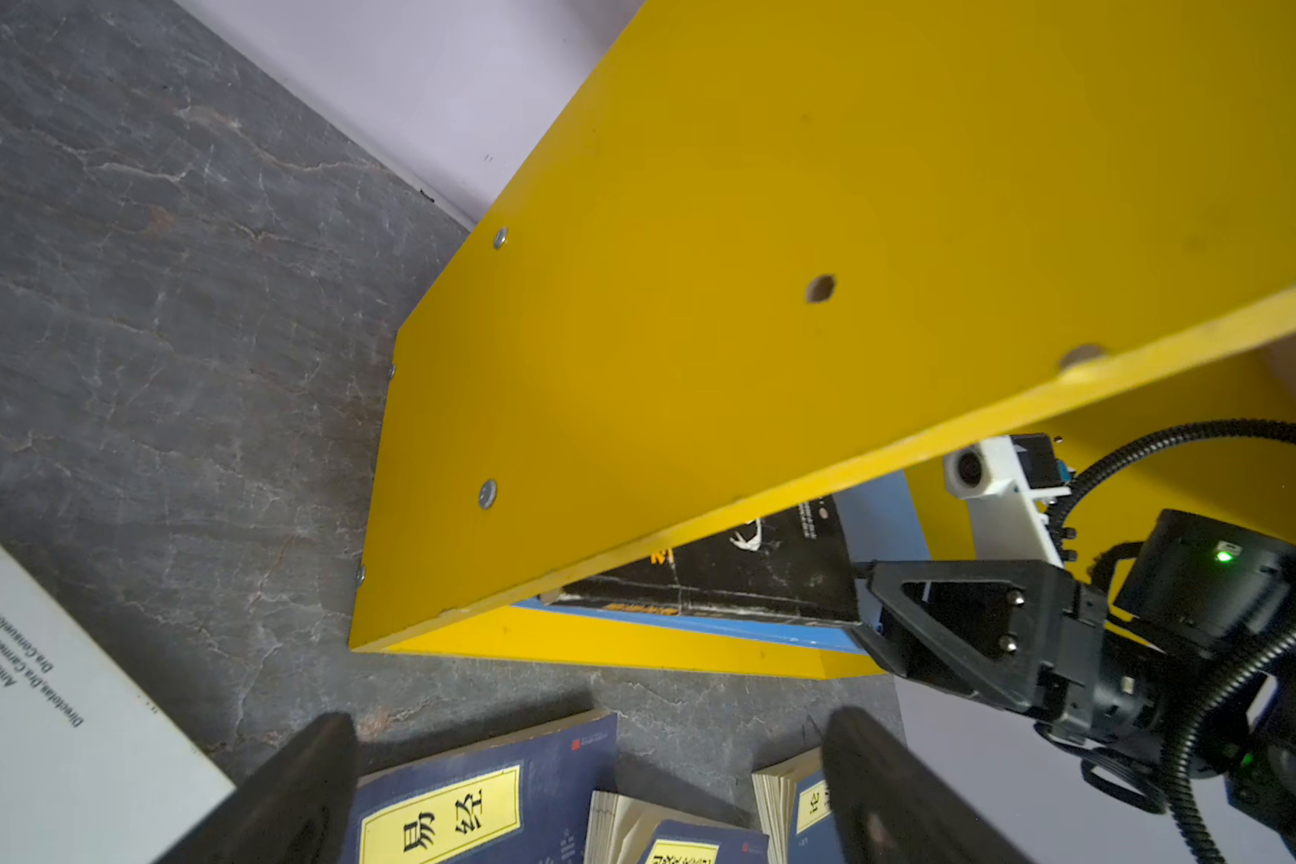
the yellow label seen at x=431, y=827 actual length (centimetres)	8.8
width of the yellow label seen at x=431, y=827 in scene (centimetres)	3.4
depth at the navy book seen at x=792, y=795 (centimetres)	42.1
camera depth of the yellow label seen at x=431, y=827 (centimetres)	25.9
